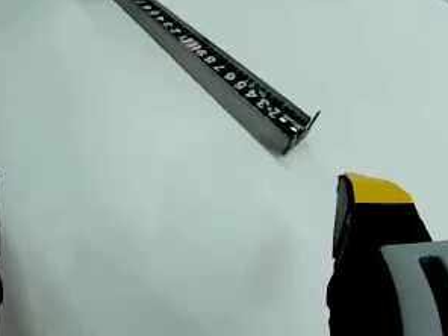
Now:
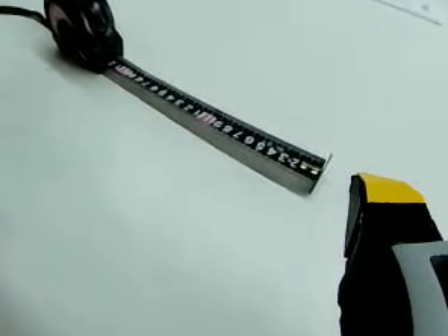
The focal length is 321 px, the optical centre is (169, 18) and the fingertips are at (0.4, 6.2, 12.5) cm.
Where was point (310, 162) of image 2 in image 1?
[293, 116]
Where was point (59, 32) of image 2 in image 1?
out of view
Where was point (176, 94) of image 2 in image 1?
[167, 16]
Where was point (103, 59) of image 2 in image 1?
out of view
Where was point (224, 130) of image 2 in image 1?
[206, 61]
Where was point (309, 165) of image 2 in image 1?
[291, 120]
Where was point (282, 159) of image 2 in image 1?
[261, 105]
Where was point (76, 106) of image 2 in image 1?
[67, 15]
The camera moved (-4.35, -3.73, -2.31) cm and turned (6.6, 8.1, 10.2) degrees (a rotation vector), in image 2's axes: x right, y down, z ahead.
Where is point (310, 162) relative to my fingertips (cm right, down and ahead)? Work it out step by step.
In image 1: (293, 116)
Lens distortion: too large to triangulate
Depth by eye: about 20.6 cm
Right of the camera: about 10.6 cm
Down from the camera: about 10.8 cm
From the fingertips = (right, down, depth) - fingertips = (10.6, 10.8, 20.6) - (0.4, 6.2, 12.5) = (10.2, 4.6, 8.1) cm
Would closing now pinch that exact spot? no
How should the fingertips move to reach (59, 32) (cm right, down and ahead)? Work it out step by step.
In image 1: out of view, so can't triangulate
Depth by eye: about 35.5 cm
Right of the camera: about -12.6 cm
Down from the camera: about 1.6 cm
From the fingertips = (right, down, depth) - fingertips = (-12.6, 1.6, 35.5) - (0.4, 6.2, 12.5) = (-13.0, -4.6, 23.0) cm
Would closing now pinch that exact spot? no
